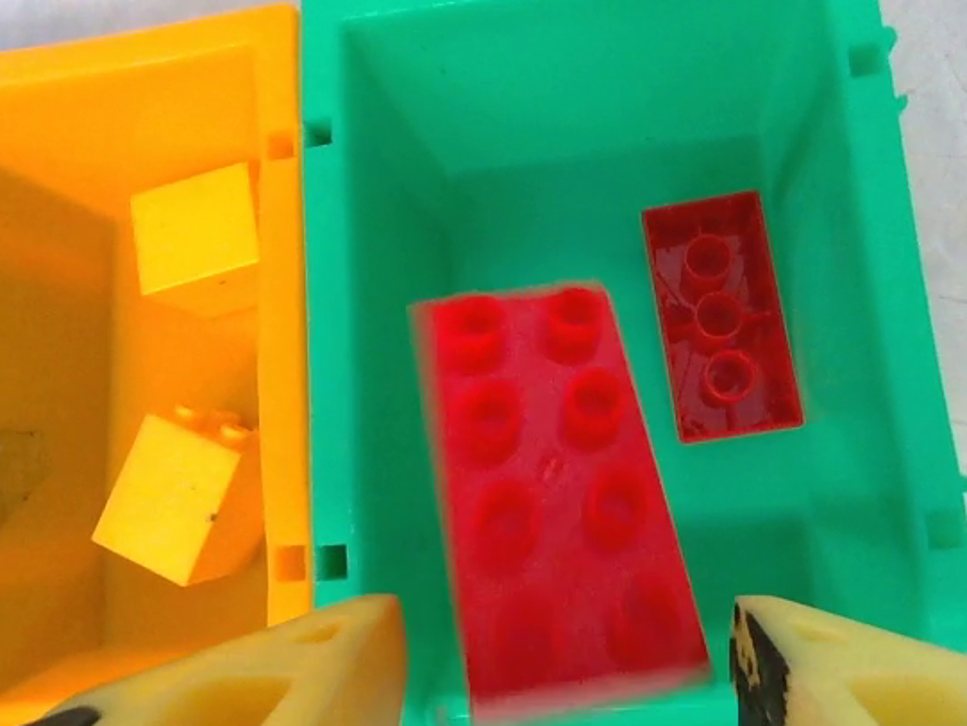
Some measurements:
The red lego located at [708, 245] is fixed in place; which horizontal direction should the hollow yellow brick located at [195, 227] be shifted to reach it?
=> Right
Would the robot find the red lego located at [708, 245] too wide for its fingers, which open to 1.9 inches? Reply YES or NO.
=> NO
